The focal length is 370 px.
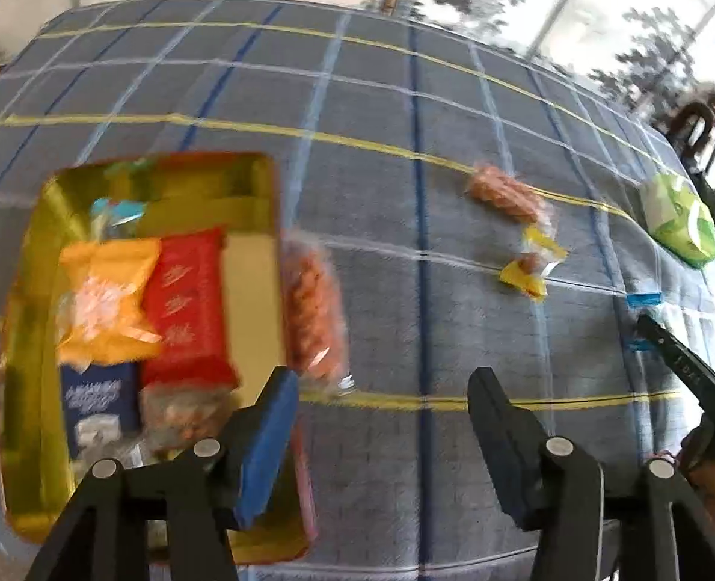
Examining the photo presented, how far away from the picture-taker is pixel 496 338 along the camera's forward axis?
0.846 feet

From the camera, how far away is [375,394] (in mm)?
224

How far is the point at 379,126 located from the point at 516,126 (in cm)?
19.0

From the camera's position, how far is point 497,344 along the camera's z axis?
0.256m

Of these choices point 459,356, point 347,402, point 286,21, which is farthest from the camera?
point 286,21

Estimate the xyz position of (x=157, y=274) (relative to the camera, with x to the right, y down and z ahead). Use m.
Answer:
(-0.128, -0.009, 0.212)

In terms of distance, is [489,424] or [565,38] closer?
[489,424]

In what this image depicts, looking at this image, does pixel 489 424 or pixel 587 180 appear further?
pixel 587 180

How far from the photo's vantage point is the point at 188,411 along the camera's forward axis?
6.83 inches

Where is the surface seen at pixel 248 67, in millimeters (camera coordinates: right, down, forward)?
(-125, -243, 343)

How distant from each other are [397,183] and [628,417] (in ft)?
0.967

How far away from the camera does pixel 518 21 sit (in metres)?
0.819

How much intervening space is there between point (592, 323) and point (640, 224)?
0.218 m

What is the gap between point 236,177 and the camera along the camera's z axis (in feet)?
0.793

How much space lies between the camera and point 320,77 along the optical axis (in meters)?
0.354

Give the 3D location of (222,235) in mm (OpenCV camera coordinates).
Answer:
(-94, -37, 243)

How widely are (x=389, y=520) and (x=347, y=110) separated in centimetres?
34.8

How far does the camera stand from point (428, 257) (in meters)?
0.276

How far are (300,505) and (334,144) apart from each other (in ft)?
0.920

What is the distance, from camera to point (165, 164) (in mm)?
216

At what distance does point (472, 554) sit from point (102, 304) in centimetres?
26.5

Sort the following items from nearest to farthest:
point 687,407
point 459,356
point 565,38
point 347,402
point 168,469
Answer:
point 168,469 → point 347,402 → point 459,356 → point 687,407 → point 565,38

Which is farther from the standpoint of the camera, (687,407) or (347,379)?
(687,407)
